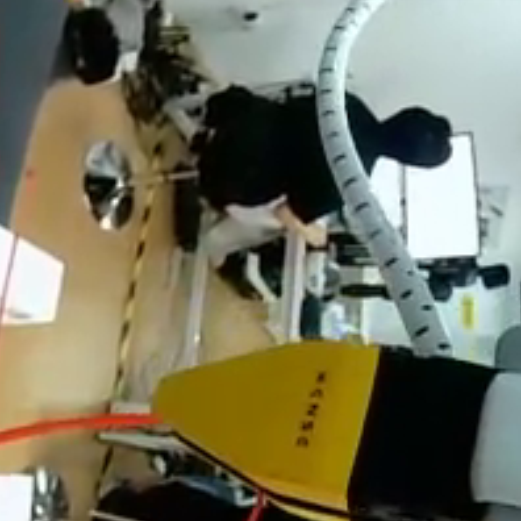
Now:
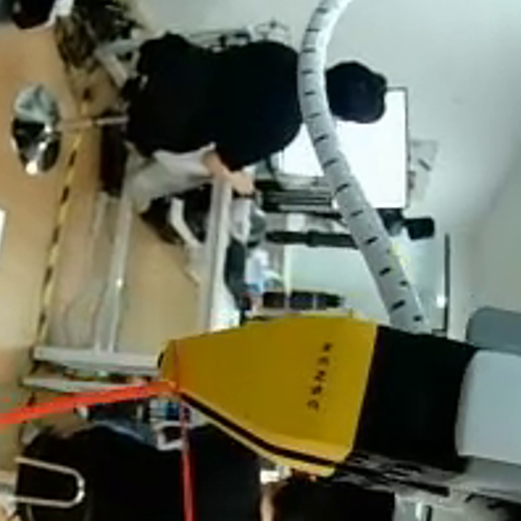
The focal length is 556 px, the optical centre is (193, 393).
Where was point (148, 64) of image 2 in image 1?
[215, 117]
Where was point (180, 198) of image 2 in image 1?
[255, 253]
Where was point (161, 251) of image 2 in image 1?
[240, 307]
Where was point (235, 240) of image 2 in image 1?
[310, 294]
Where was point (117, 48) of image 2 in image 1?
[185, 103]
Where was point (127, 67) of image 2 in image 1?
[195, 121]
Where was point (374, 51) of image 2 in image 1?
[437, 94]
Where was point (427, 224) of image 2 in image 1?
[502, 272]
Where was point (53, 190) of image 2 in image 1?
[128, 246]
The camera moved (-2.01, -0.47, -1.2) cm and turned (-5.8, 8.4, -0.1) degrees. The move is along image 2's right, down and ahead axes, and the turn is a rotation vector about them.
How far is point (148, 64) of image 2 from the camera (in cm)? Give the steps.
Same point in image 1: (215, 117)
Lens distortion: too large to triangulate
Depth by eye ~ 153.6 cm
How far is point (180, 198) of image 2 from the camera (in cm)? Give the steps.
Same point in image 1: (255, 253)
Lens distortion: too large to triangulate
Depth by eye ~ 310.8 cm
